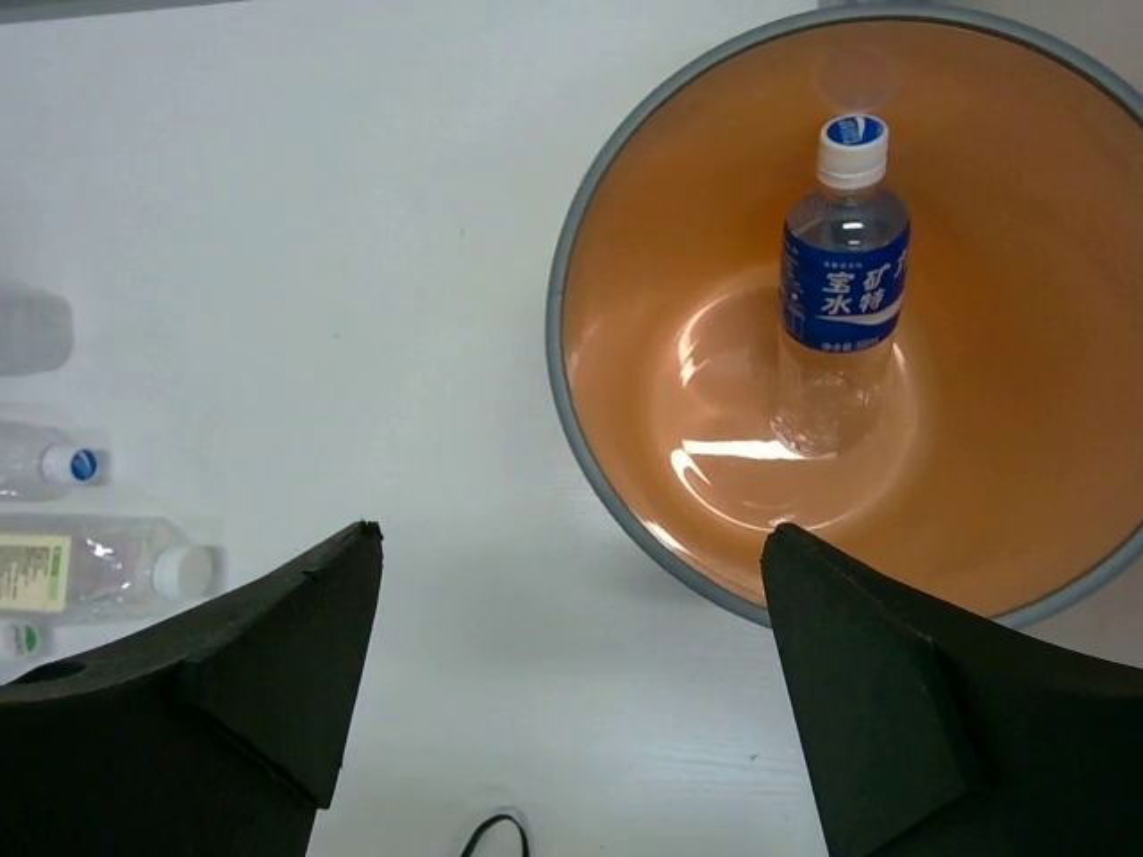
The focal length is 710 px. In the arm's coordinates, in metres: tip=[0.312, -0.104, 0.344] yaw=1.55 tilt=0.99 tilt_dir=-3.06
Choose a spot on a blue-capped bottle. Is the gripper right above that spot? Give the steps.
Blue-capped bottle: pixel (847, 232)
Going straight down, the gripper lands at: (621, 532)
Offset right in the picture ≈ 0.099 m
Offset up in the picture ≈ 0.131 m
Picture right, in the arm's axes = (cos(yaw), sin(yaw)) = (cos(1.55), sin(1.55)) = (0.021, 1.000)
Picture up, in the arm's axes = (-sin(yaw), cos(yaw)) = (-1.000, 0.021)
Move = offset right · picture right + offset up · picture up = 0.099 · (0.021, 1.000) + 0.131 · (-1.000, 0.021) = (-0.129, 0.102) m
Goal = tip + move = (0.312, -0.104) + (-0.129, 0.102) = (0.183, -0.002) m
Length of the move = √((-0.129)² + 0.102²) = 0.164 m
Lined up (within 0.02 m)? 0.164 ≥ 0.02, so no
